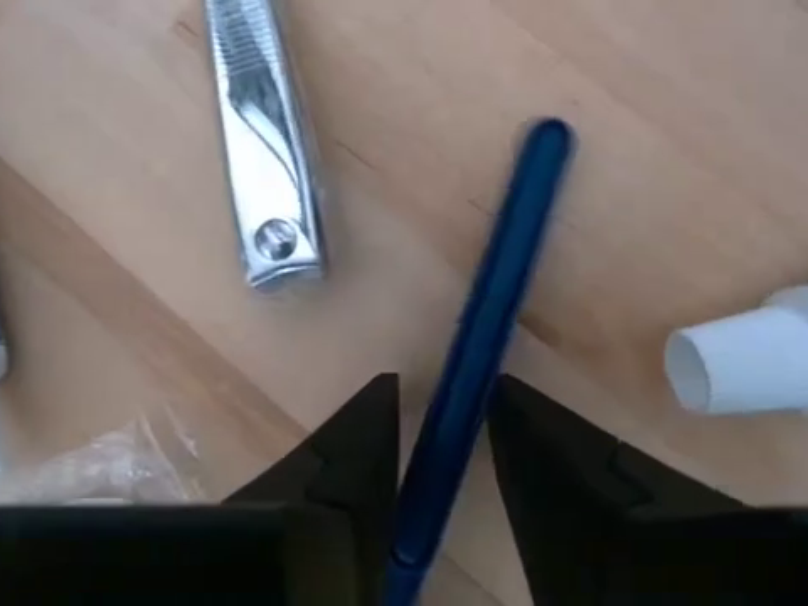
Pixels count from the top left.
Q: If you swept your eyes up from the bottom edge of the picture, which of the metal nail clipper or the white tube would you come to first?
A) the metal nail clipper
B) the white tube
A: B
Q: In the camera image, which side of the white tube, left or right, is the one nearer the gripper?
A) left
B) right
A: A
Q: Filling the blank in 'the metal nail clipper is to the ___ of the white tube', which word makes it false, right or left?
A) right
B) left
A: A
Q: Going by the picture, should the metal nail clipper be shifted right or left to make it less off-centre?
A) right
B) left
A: A
